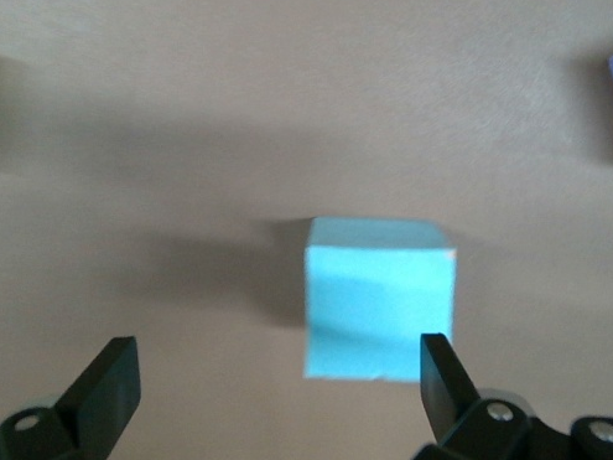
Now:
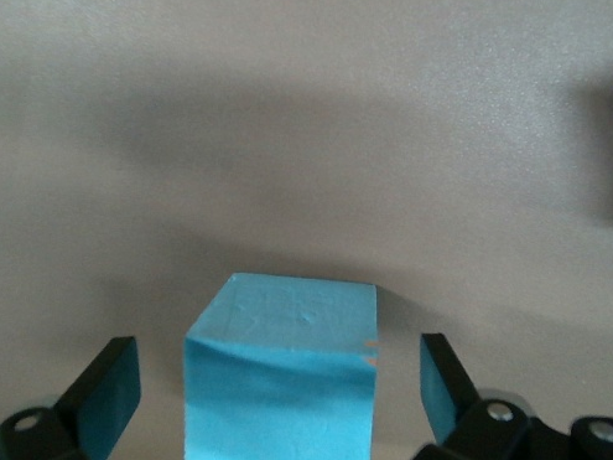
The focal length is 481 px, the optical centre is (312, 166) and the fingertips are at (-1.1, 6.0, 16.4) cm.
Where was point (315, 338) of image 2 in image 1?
[406, 244]
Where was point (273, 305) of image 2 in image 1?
[361, 231]
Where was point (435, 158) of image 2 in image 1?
[470, 119]
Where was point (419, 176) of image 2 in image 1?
[456, 136]
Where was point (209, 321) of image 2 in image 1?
[322, 241]
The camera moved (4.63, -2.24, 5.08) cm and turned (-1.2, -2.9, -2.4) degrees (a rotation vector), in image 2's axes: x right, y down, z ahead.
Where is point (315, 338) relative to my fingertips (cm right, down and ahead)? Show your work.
Same point in image 1: (406, 244)
Lens distortion: small
Without the rotation = (406, 244) rotated by (1.2, 2.9, 2.4) degrees = (428, 239)
Parallax in x = 428 - 315 = 113 px
Pixels from centre = 428 - 312 = 116 px
Depth = (focal length · move right - pixels from centre · move ahead) / parallax = (481 · 4.63 - 116 · 5.08) / 113 = (2227.03 - 589.28) / 113 = 1637.75 / 113 = 14.5 cm
Right of the camera = (x - centre x) · depth / focal length = (315 - 312) · 14.5 / 481 = 0.1 cm
Down from the camera = (y - centre y) · depth / focal length = (338 - 166) · 14.5 / 481 = 5.2 cm
From the fingertips = (right, down, depth) - fingertips = (0.1, 5.2, 14.5) - (-1.1, 6.0, 16.4) = (1.2, -0.8, -1.9) cm
Between the fingers? yes
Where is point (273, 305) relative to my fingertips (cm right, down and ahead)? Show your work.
Same point in image 1: (361, 231)
Lens distortion: small
Without the rotation = (361, 231) rotated by (1.2, 2.9, 2.4) degrees = (383, 224)
Parallax in x = 383 - 273 = 110 px
Pixels from centre = 383 - 312 = 71 px
Depth = (focal length · move right - pixels from centre · move ahead) / parallax = (481 · 4.63 - 71 · 5.08) / 110 = (2227.03 - 360.68) / 110 = 1866.35 / 110 = 17.0 cm
Right of the camera = (x - centre x) · depth / focal length = (273 - 312) · 17.0 / 481 = -1.4 cm
Down from the camera = (y - centre y) · depth / focal length = (305 - 166) · 17.0 / 481 = 4.9 cm
From the fingertips = (right, down, depth) - fingertips = (-1.4, 4.9, 17.0) - (-1.1, 6.0, 16.4) = (-0.3, -1.1, 0.6) cm
Between the fingers? maybe
